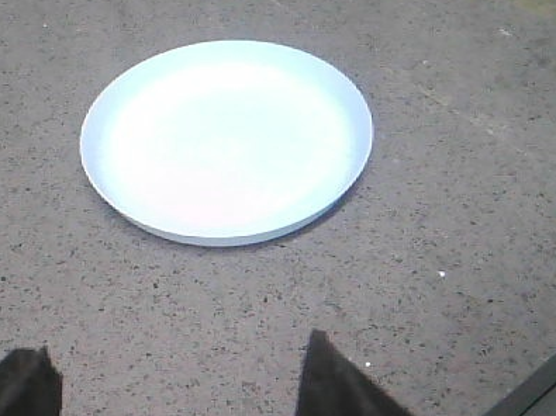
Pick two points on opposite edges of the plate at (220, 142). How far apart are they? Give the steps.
True size ≈ 18.1 cm
Edge pixels: (80, 143), (370, 143)
Size in the image = 370 - 80 = 290 px
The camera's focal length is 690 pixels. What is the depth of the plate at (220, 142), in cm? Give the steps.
Depth = focal length · true size / size in the image = 690 · 18.1 / 290 = 43.1 cm
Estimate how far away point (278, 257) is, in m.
0.391
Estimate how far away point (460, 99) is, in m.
0.462
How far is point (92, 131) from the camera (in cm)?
44.9
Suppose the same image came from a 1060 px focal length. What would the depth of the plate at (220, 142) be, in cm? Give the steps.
Depth = focal length · true size / size in the image = 1060 · 18.1 / 290 = 66.2 cm
